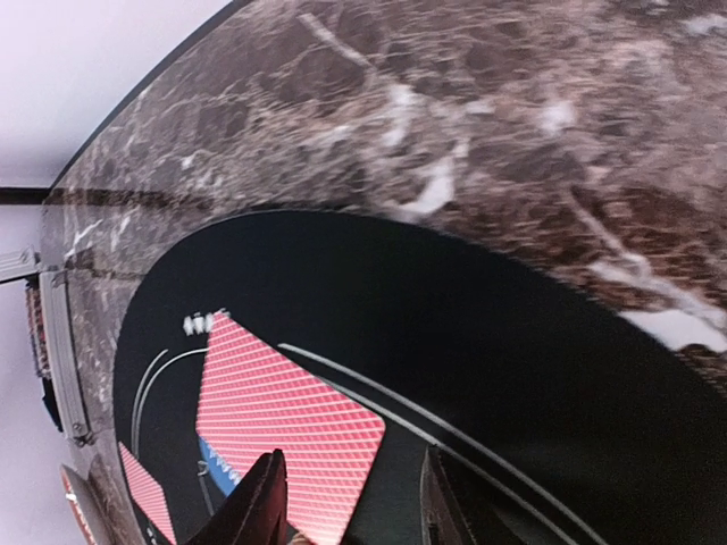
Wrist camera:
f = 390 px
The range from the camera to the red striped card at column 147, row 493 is 25 cm.
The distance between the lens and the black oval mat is 7 cm.
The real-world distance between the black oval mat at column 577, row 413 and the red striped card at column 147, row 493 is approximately 32 cm.
